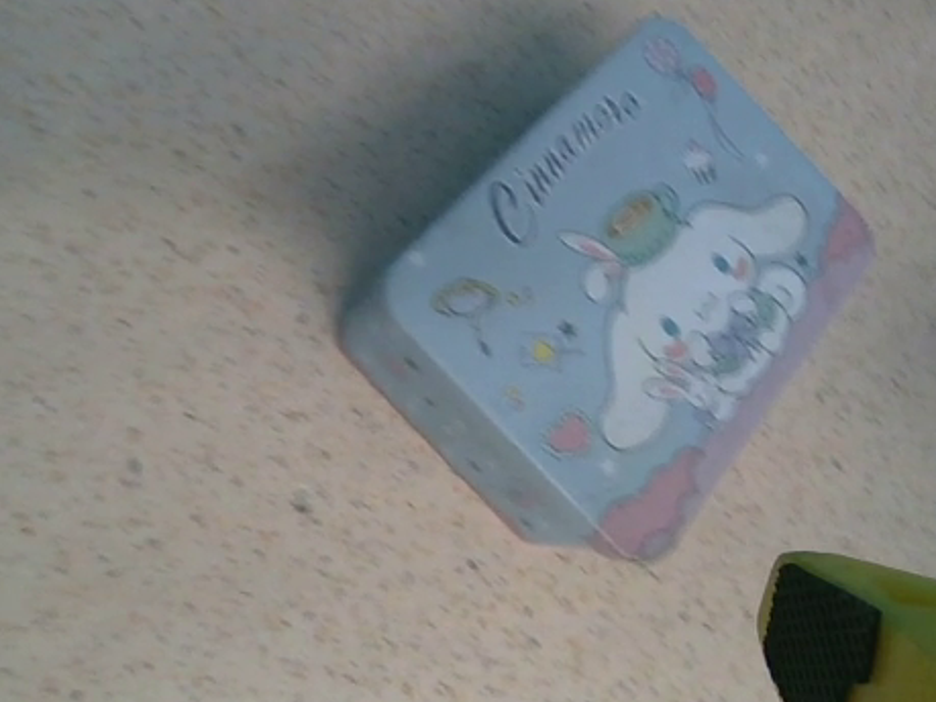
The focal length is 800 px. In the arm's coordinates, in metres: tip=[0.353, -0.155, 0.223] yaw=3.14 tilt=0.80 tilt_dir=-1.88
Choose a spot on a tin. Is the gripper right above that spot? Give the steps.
Tin: pixel (622, 352)
Going straight down, the gripper lands at: (199, 549)
Offset right in the picture ≈ 0.130 m
Offset up in the picture ≈ 0.065 m
Picture right, in the arm's axes = (cos(yaw), sin(yaw)) = (cos(3.14), sin(3.14)) = (-1.000, 0.002)
Picture up, in the arm's axes = (-sin(yaw), cos(yaw)) = (-0.002, -1.000)
Move = offset right × picture right + offset up × picture up = 0.130 × (-1.000, 0.002) + 0.065 × (-0.002, -1.000) = (-0.130, -0.065) m
New position = tip + move = (0.353, -0.155) + (-0.130, -0.065) = (0.223, -0.220) m
Distance to move = √((-0.130)² + (-0.065)²) = 0.145 m
Lined up (within 0.02 m)? 0.145 ≥ 0.02, so no
